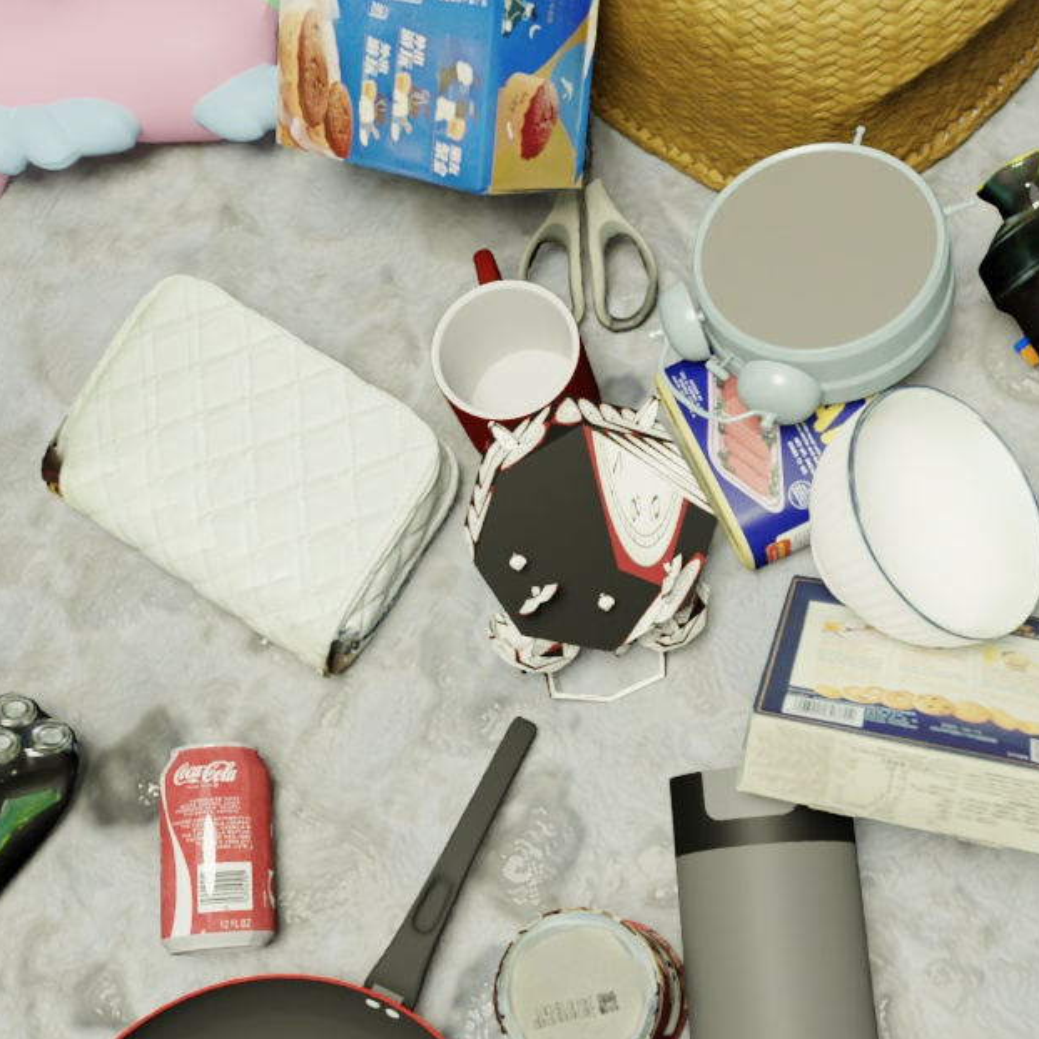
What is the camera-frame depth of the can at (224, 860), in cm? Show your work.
Edges: (213, 744), (219, 949)
Real span parallel to the image plane ≈ 10.0 cm
Span in the image = √((219 - 213)² + (949 - 744)²) = 205 px
Focal length ≈ 1530 px
Depth = focal length · real span / span in the image = 1530 · 10.0 / 205 = 74.6 cm
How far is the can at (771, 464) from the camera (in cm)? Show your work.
Edges: (658, 399), (865, 401)
Real span parallel to the image plane ≈ 10.3 cm
Span in the image = √((865 - 658)² + (401 - 399)²) = 207 px
Depth = focal length · real span / span in the image = 1530 · 10.3 / 207 = 76.1 cm
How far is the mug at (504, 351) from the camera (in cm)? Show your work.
Edges: (474, 252), (546, 408)
Real span parallel to the image plane ≈ 8.7 cm
Span in the image = √((546 - 474)² + (408 - 252)²) = 172 px
Depth = focal length · real span / span in the image = 1530 · 8.7 / 172 = 77.4 cm
